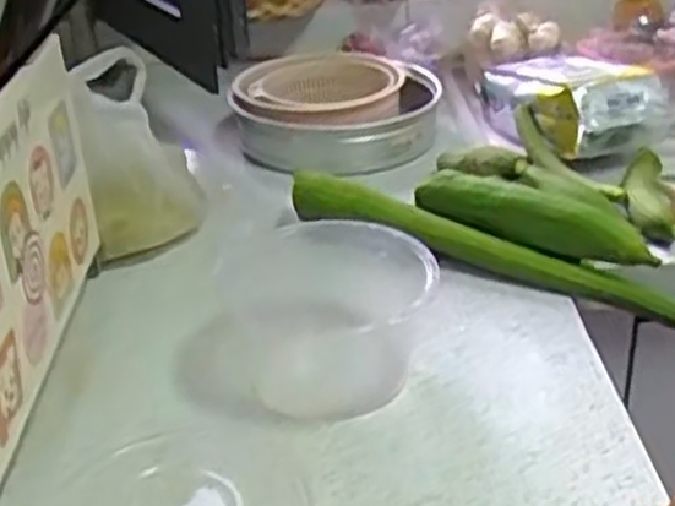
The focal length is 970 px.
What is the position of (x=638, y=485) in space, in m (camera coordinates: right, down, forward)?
(0.200, 0.154, 0.640)

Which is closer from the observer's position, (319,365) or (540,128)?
(319,365)

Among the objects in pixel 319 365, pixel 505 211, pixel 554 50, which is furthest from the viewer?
pixel 554 50

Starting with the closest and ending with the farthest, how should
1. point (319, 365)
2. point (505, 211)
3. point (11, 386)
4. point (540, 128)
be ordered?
point (11, 386) → point (319, 365) → point (505, 211) → point (540, 128)

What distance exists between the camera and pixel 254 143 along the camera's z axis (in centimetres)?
110.3

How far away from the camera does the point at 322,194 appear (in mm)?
950

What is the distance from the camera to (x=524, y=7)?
1335 millimetres

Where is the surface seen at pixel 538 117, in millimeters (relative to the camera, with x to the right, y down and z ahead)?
(228, -155, 1095)

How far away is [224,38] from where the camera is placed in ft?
3.472

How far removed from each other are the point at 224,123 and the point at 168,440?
610 millimetres

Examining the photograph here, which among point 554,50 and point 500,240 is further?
point 554,50

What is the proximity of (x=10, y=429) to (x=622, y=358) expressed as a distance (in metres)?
0.625

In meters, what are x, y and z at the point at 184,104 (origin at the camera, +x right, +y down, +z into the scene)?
(-0.215, -0.208, 1.356)

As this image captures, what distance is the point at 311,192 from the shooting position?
3.105 ft

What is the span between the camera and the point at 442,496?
2.099 feet

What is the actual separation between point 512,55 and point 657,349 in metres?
0.421

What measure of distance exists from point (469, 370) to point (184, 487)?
24.2cm

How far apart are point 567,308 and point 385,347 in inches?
6.81

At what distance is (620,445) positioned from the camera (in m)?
0.675

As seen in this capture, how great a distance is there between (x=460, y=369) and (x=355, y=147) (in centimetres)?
41.3

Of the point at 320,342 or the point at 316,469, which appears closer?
the point at 316,469

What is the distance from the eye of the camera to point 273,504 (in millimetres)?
640

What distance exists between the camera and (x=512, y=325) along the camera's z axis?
82.0cm
